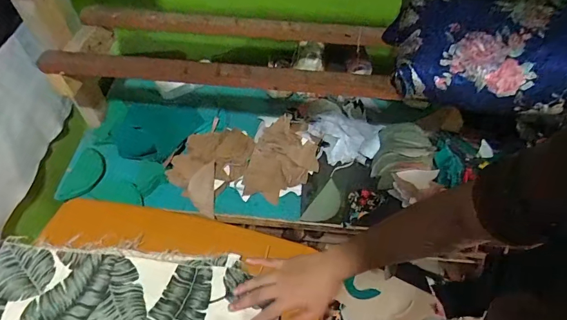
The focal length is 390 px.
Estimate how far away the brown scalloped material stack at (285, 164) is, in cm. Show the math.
Endpoints: (244, 194), (314, 142)
Real size: about 18.8 cm
Size in the image = sqrt((314 - 244)^2 + (194 - 142)^2) = 87 px
Distance from the camera = focal length * real size / size in the image = 390 * 18.8 / 87 = 84.3 cm
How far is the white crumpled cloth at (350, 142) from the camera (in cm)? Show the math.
Endpoints: (308, 127), (383, 127)
Real size: about 16.7 cm
Size in the image = 383 - 308 = 75 px
Distance from the camera = focal length * real size / size in the image = 390 * 16.7 / 75 = 86.8 cm
